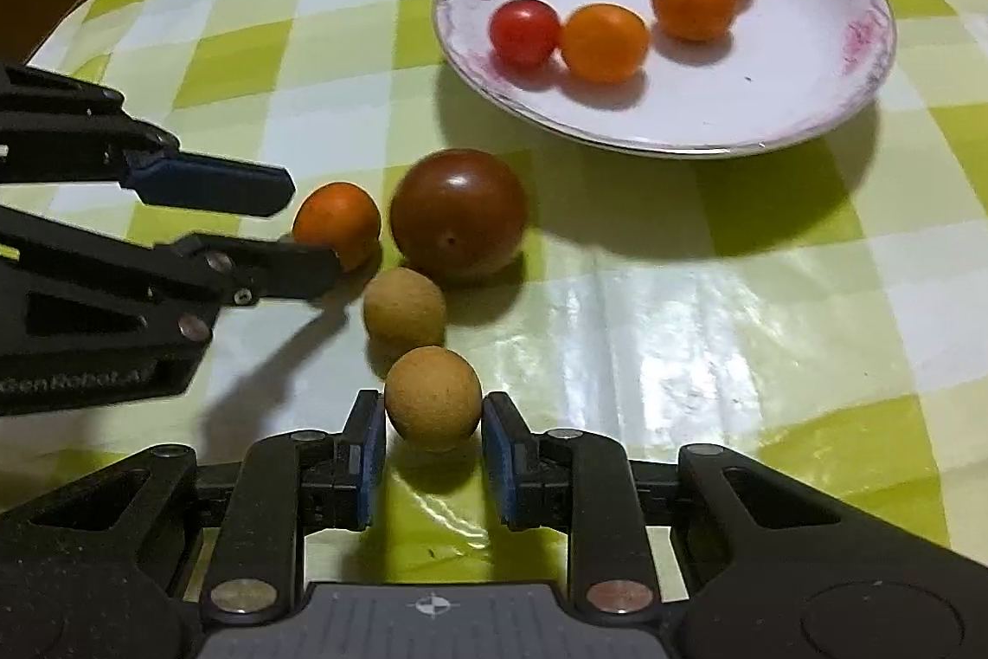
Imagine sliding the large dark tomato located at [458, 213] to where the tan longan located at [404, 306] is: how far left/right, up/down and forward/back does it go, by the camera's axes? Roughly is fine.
Left: 15 mm, down: 27 mm, forward: 3 mm
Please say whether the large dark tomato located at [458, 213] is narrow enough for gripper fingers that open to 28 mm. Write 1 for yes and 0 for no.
0
